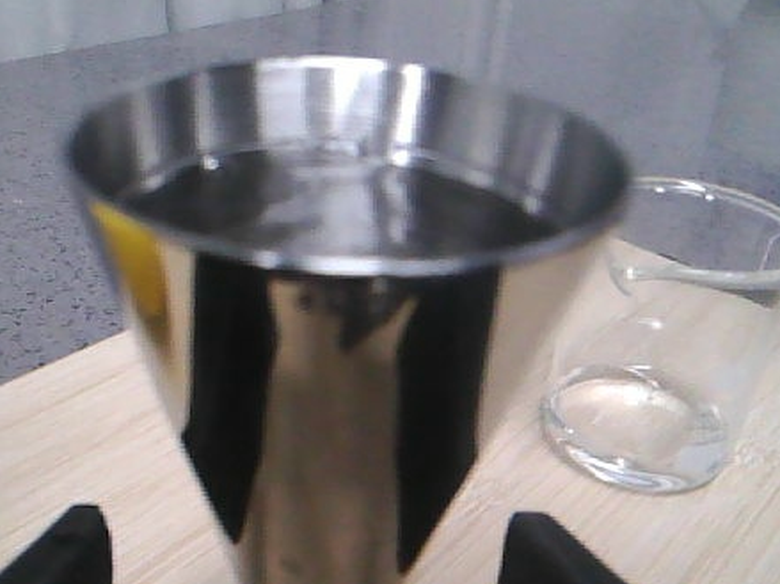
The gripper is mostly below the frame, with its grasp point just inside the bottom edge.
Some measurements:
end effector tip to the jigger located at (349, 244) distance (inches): 2.1
